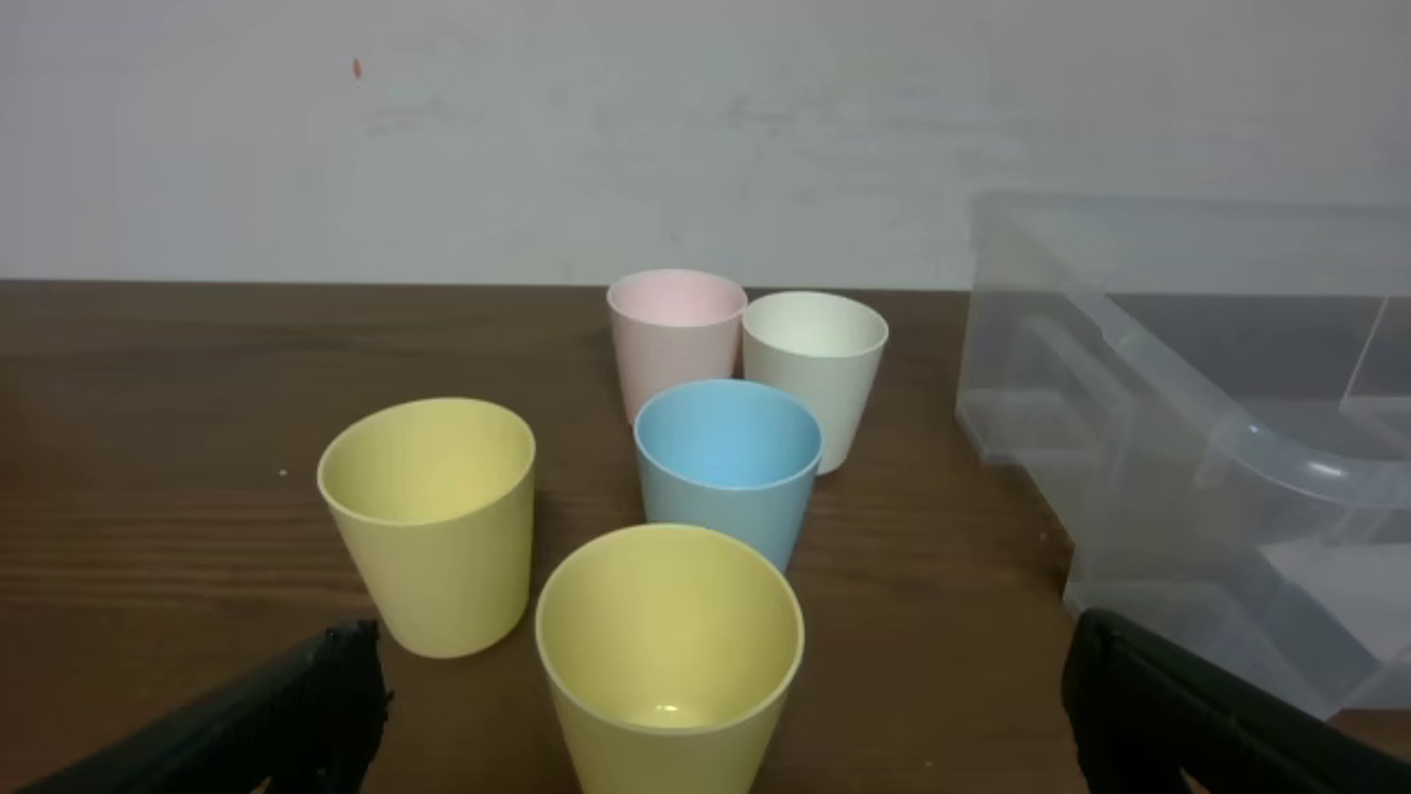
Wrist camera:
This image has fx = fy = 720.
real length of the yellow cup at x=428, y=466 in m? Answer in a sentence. At its longest, the yellow cup at x=428, y=466 measures roughly 0.101 meters.
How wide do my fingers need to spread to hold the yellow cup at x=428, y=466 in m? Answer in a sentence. Measured across, the yellow cup at x=428, y=466 comes to 0.065 meters.
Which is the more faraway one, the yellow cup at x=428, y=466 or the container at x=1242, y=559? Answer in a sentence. Comparing the yellow cup at x=428, y=466 with the container at x=1242, y=559, the object at greater depth is the yellow cup.
